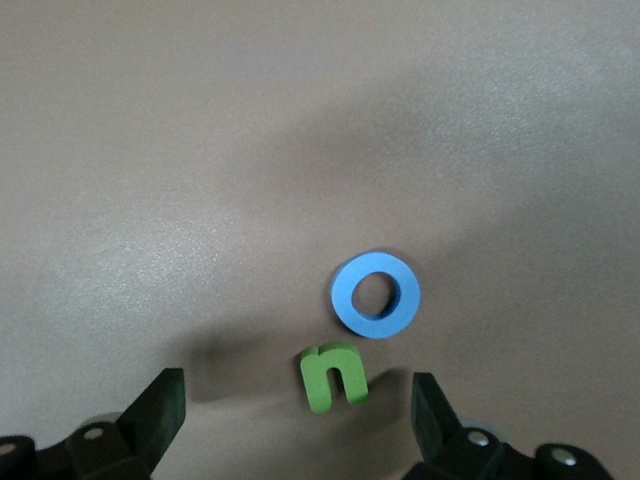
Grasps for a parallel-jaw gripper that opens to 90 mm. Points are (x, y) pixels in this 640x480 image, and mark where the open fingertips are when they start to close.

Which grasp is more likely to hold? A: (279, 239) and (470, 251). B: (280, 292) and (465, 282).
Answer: B

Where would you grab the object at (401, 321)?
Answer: [[358, 199], [393, 377]]

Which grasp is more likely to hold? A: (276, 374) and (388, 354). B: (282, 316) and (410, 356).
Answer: A

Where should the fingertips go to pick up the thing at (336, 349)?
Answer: [[277, 382], [390, 361]]

